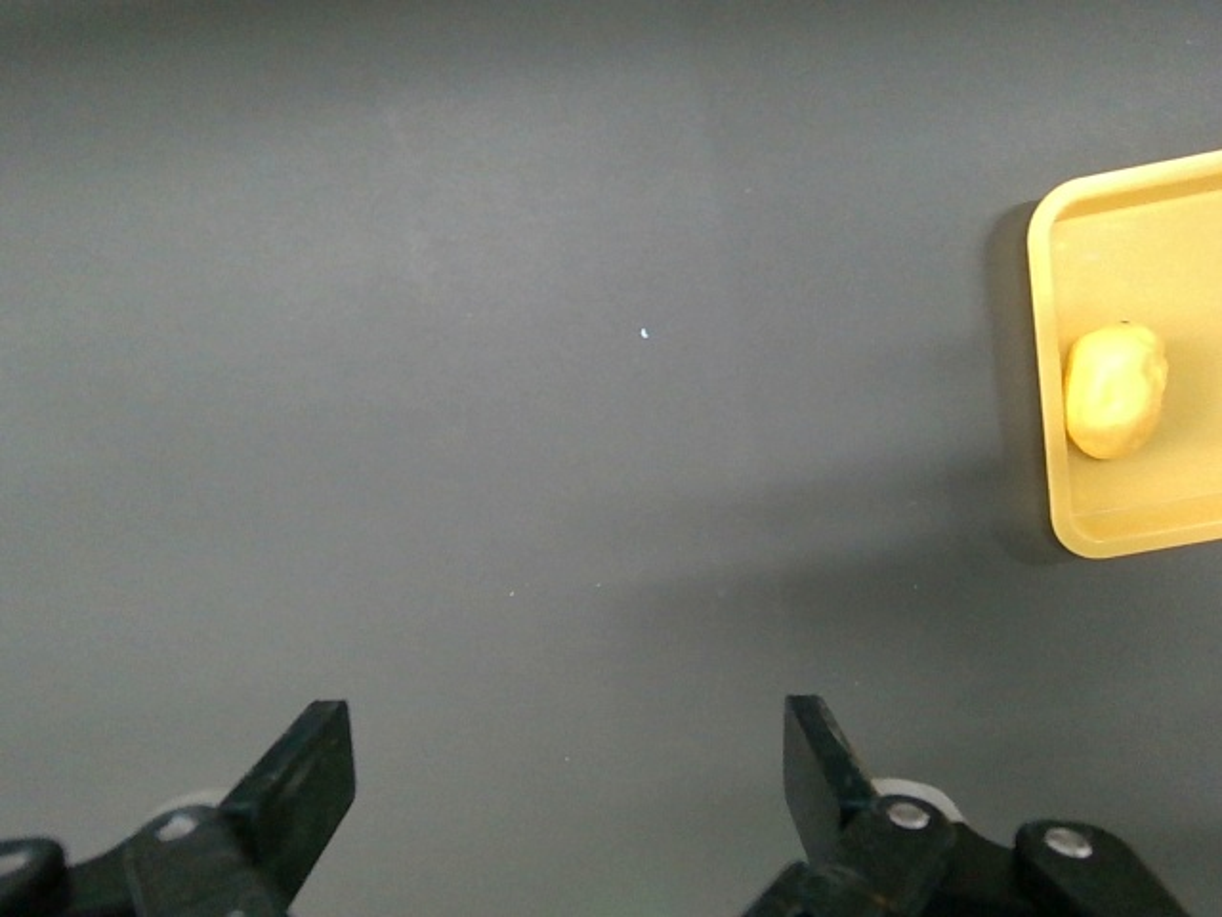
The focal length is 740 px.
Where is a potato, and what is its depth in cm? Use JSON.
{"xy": [1117, 362], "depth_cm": 48.7}
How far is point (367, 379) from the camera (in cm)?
54.5
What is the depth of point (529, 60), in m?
0.504
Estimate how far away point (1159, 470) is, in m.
0.543
